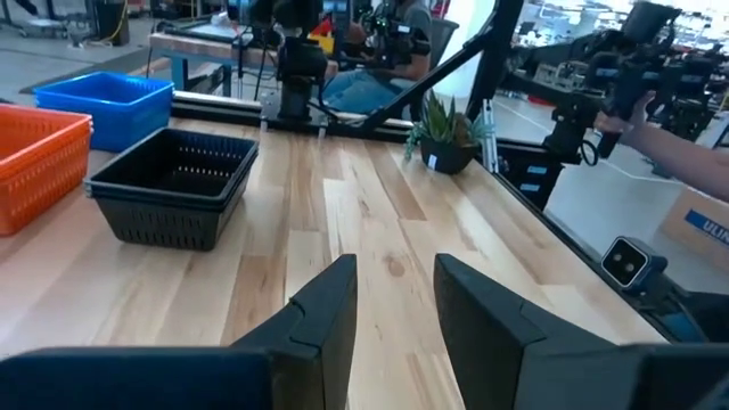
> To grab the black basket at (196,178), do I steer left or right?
Looks like left.
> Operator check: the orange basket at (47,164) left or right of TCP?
From what I can see, left.
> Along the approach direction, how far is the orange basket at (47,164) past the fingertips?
I'd say 24.6 cm.
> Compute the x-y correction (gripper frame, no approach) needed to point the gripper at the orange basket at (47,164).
It's 31.9 cm left and 2.5 cm down.
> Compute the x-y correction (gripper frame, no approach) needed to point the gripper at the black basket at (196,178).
Go 22.9 cm left and 6.8 cm down.
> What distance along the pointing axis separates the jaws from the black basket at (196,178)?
35.5 cm forward.
